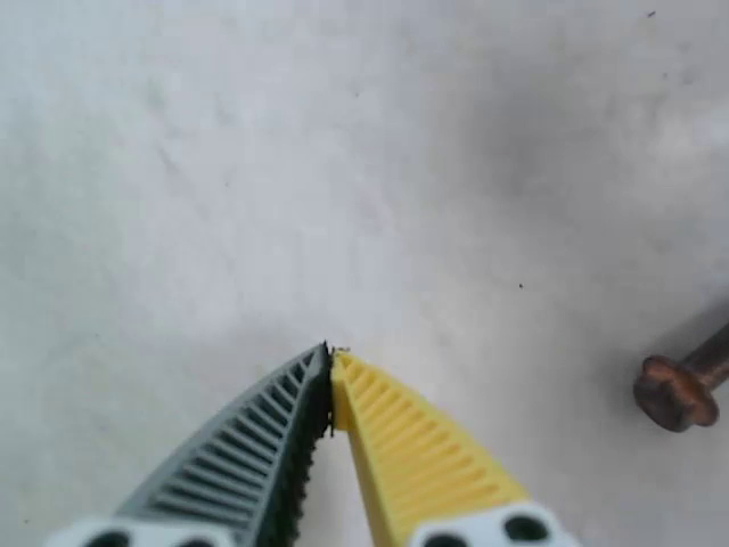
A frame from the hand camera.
[INFO] point (264, 334) observed depth: 15.0 centimetres.
[INFO] farther-by point (177, 171) vs point (681, 457): 2.9 centimetres.
[INFO] depth to point (269, 67): 16.9 centimetres.
